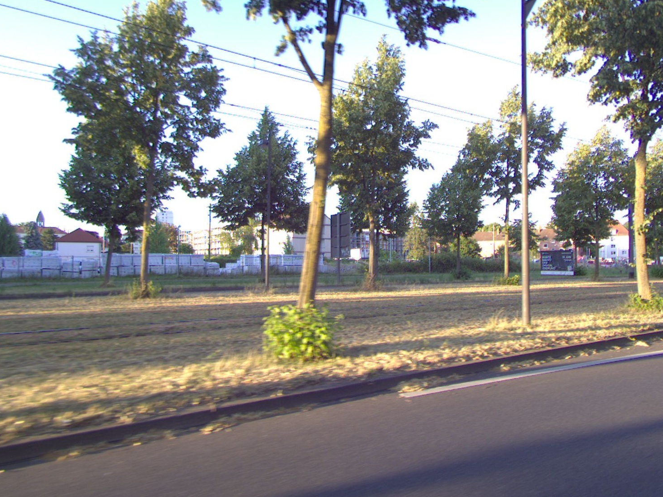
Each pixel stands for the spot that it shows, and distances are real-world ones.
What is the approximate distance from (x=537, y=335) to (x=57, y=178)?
2574cm

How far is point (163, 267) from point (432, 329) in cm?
3502

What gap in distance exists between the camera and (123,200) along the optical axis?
2477cm

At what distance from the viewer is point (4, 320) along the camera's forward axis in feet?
29.6

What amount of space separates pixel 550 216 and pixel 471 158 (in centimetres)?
3612

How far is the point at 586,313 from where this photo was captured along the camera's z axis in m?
9.46

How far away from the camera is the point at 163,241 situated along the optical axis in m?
54.2

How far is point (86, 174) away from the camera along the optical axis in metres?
24.4

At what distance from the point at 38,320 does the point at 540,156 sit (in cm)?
2557

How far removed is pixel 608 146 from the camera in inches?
1211

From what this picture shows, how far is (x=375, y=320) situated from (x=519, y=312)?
3.44 m

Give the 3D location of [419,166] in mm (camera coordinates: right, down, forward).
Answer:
(4205, -3806, 21571)

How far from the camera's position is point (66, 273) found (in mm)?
33680

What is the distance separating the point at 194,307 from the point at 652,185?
39.2m

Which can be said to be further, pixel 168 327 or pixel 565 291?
pixel 565 291

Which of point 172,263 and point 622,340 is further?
point 172,263

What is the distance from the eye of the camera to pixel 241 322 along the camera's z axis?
28.1ft

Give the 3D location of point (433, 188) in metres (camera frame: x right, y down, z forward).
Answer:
(9.38, -5.32, 41.56)

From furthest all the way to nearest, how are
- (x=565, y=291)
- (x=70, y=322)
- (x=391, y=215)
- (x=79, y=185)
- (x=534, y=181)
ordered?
(x=391, y=215)
(x=534, y=181)
(x=79, y=185)
(x=565, y=291)
(x=70, y=322)

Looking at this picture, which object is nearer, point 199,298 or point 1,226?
point 199,298

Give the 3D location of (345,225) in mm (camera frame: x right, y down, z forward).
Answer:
(918, -1541, 30826)

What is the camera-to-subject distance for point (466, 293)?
15.6 metres

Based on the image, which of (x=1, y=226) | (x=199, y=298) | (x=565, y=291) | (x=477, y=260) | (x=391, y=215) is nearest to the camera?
(x=199, y=298)
